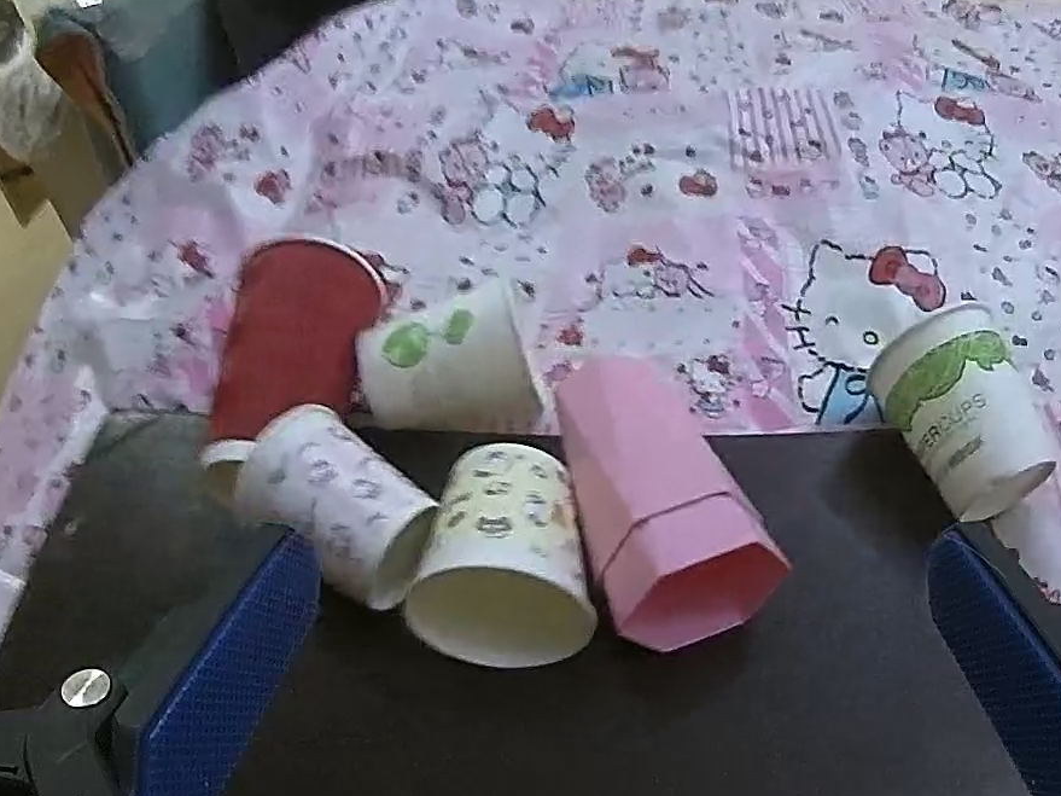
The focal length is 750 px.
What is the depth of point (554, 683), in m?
0.27
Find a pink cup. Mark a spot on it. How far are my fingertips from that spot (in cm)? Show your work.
Where the fingertips would meet: pixel (627, 521), depth ≈ 12.9 cm
Pink cup: pixel (688, 563), depth ≈ 24.3 cm
Forward = object depth - fingertip depth = 24.3 - 12.9 = 11.4 cm
Right of the fingertips ≈ 2.2 cm
Down from the fingertips ≈ 4.7 cm
Distance = √(forward² + right² + down²) = √(11.4² + 2.2² + 4.7²) = 12.5 cm
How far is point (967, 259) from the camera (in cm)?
42.6
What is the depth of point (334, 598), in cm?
29.7
